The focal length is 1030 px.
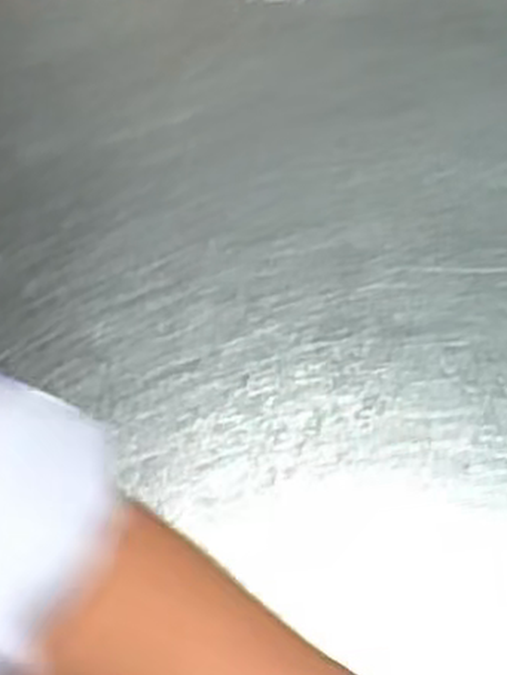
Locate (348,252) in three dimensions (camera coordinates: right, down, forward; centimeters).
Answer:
(5.9, -5.2, 63.4)

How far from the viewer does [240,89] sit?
0.722 m

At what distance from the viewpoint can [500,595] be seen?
1.698 feet

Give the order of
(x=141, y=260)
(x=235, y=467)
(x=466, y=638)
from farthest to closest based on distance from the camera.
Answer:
(x=141, y=260), (x=235, y=467), (x=466, y=638)

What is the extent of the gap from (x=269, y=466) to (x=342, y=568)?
7.1cm

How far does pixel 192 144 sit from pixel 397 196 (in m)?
0.142

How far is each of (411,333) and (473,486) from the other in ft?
0.332

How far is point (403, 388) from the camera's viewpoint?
0.586 metres

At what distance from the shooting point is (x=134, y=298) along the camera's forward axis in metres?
0.618

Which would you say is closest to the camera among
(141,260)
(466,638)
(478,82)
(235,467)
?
(466,638)

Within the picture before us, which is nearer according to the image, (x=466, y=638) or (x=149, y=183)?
(x=466, y=638)

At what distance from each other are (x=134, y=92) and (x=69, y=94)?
0.046 metres

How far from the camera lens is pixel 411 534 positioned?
1.760 ft

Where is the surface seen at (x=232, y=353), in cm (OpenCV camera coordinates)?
(-1.2, 0.9, 59.6)

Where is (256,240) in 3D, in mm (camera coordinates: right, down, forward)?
(2, -60, 636)

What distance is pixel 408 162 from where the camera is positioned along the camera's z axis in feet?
2.197

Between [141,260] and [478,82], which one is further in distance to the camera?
[478,82]

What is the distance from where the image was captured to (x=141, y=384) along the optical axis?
58.5 cm

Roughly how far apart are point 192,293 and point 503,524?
22.3cm

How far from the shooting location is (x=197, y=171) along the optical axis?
0.676 m

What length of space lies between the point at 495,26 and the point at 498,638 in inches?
18.11

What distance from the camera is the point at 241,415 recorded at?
57.8cm

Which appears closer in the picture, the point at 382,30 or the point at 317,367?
the point at 317,367
